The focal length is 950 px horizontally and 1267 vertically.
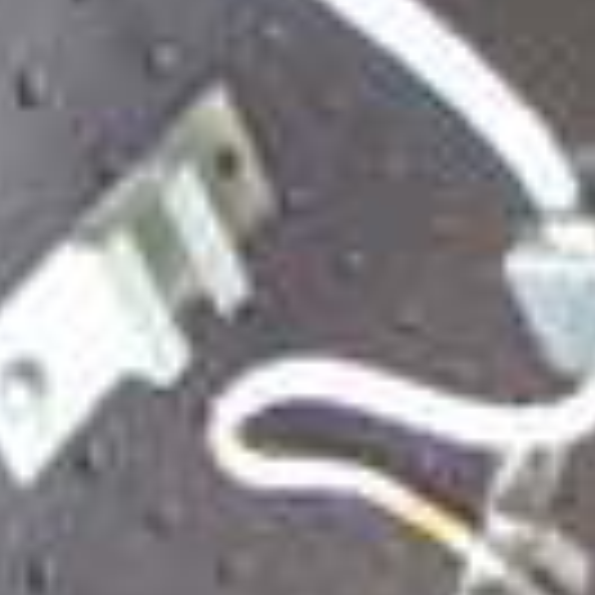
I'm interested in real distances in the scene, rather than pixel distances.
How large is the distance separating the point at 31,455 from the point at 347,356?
0.096 meters

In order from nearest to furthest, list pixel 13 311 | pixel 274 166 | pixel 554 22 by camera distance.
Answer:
pixel 13 311
pixel 274 166
pixel 554 22

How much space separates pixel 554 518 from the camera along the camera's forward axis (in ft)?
1.080

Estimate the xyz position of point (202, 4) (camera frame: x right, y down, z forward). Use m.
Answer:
(-0.025, -0.058, 0.243)

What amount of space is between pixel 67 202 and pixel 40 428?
41 mm

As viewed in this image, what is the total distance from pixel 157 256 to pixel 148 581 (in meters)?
0.063

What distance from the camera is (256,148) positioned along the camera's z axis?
25.4 cm

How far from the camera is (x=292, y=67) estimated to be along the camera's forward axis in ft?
0.852

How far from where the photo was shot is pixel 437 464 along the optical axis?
11.61 inches

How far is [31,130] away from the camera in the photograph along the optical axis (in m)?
0.219

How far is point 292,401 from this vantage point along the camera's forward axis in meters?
0.264

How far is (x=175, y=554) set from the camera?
0.802ft

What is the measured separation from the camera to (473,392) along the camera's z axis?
0.992 feet

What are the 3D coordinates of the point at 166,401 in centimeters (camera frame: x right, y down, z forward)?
(-3.4, 2.0, 24.2)

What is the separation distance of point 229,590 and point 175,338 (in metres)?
0.069

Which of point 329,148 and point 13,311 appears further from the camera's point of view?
point 329,148

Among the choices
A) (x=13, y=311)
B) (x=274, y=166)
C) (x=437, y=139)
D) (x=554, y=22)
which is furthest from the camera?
(x=554, y=22)

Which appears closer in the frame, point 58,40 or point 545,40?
point 58,40

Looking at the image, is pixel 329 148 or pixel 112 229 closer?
pixel 112 229

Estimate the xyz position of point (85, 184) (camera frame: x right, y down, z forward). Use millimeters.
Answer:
(-52, -20, 227)

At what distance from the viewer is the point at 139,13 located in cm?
23.3

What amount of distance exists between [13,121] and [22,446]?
5.8cm

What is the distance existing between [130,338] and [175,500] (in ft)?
0.152
